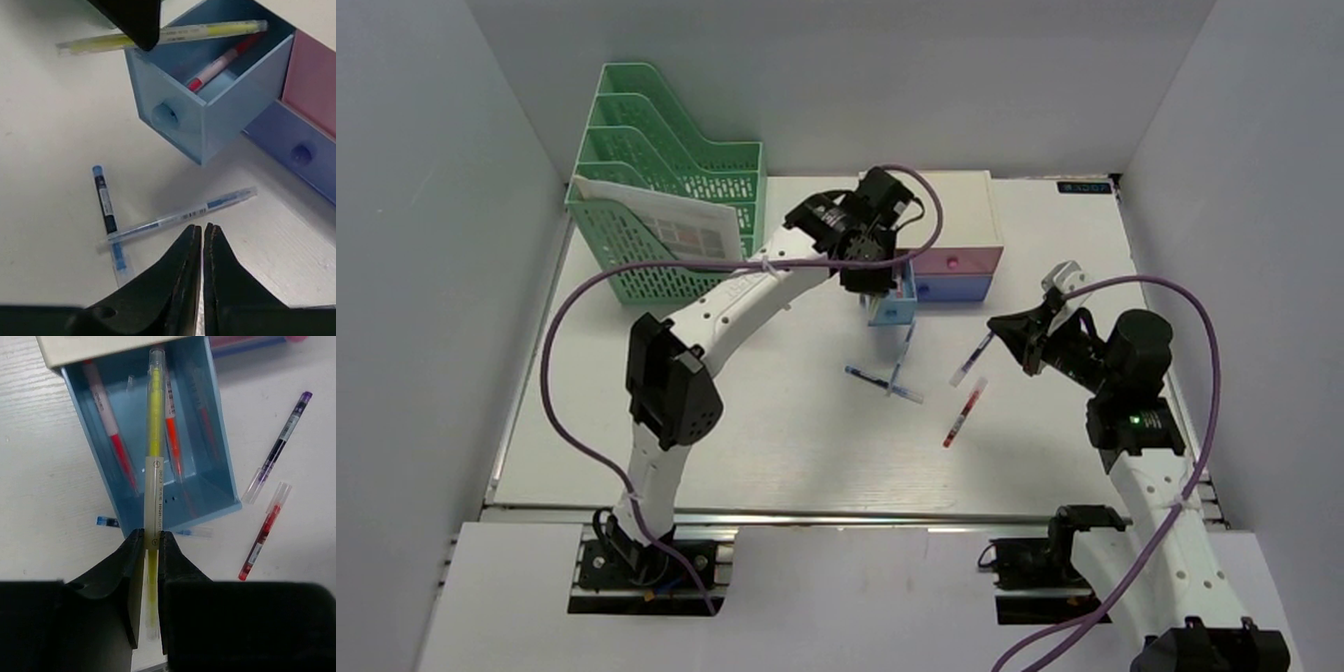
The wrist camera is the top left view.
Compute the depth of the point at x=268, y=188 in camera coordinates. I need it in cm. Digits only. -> 40.9
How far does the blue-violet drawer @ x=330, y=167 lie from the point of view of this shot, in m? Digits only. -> 0.362
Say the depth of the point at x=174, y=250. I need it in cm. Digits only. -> 11.7
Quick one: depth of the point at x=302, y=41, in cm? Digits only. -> 30.2
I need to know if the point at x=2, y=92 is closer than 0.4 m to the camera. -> no
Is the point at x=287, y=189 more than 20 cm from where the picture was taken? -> yes
